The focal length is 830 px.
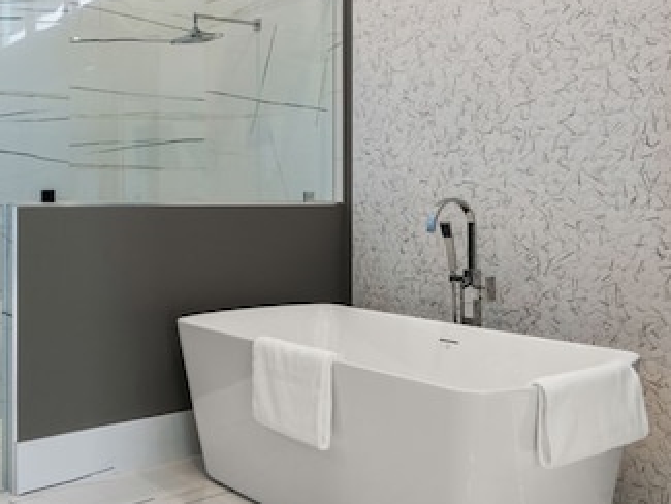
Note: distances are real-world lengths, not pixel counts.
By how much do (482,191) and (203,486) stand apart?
1.48 metres

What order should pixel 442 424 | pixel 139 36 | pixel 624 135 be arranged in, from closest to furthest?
pixel 442 424
pixel 624 135
pixel 139 36

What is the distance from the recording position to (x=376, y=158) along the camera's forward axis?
3566 mm

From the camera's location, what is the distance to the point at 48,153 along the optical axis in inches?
120

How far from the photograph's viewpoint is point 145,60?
10.6ft

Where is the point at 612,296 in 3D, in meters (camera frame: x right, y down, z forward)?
(0.89, 0.14, 2.69)

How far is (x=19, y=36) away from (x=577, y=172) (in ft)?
6.75

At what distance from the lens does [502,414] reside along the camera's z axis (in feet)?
6.35

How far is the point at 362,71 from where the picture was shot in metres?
3.61

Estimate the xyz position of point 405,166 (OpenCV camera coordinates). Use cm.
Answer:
(29, -36, 342)

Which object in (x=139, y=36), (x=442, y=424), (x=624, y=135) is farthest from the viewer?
(x=139, y=36)

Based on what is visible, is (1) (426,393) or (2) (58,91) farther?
(2) (58,91)

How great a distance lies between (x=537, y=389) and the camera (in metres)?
1.95

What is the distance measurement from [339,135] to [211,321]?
3.88 ft

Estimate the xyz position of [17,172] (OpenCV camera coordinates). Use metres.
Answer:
(-1.17, -0.29, 3.02)

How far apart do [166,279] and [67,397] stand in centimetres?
57

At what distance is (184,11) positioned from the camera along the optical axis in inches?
132

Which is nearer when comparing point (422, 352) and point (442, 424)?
point (442, 424)

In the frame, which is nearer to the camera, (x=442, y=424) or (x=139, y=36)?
(x=442, y=424)

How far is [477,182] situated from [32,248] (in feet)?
5.38

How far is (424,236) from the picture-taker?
3.37 m

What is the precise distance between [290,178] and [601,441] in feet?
6.51

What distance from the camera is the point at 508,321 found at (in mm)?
3017
